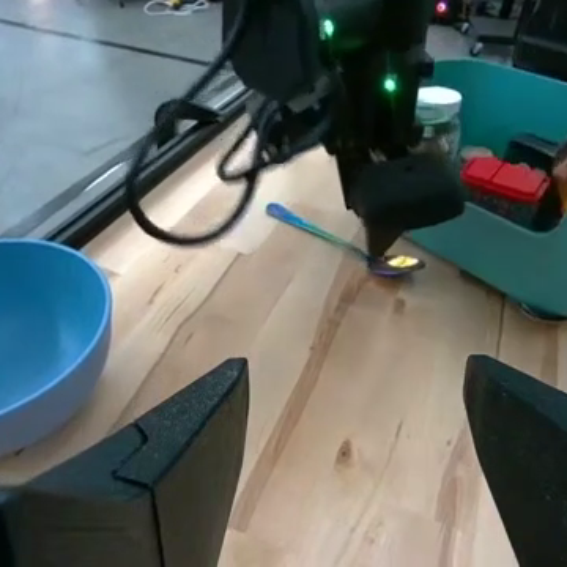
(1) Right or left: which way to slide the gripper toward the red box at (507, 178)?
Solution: right
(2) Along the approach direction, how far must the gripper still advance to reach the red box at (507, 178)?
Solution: approx. 31.8 centimeters
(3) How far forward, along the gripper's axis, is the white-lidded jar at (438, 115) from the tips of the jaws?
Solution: approx. 38.3 centimeters
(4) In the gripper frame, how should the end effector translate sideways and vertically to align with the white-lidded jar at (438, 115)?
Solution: 10.0 centimeters to the right, 4.6 centimeters up
